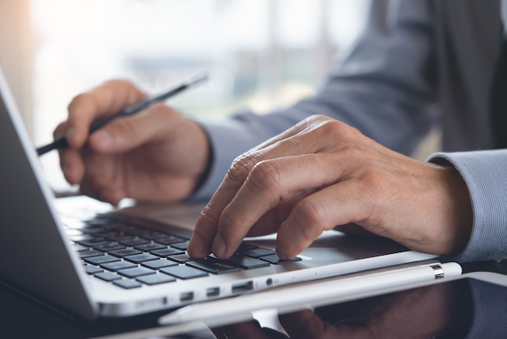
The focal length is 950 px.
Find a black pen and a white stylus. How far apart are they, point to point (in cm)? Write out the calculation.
Black pen: pixel (125, 112), depth ≈ 75.0 cm
White stylus: pixel (309, 293), depth ≈ 43.4 cm
Offset across the image ≈ 16.3 cm
Depth offset = 75.0 - 43.4 = 31.6 cm
Straight-line distance = sqrt(offset across the image^2 + depth offset^2) = sqrt(16.3^2 + 31.6^2) = 35.6 cm
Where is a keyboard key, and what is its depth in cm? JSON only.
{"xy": [212, 265], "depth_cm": 46.9}
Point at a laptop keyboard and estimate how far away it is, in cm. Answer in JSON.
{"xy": [152, 254], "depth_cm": 49.9}
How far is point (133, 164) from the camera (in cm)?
76.3
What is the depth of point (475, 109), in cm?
91.1
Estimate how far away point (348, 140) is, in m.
0.519
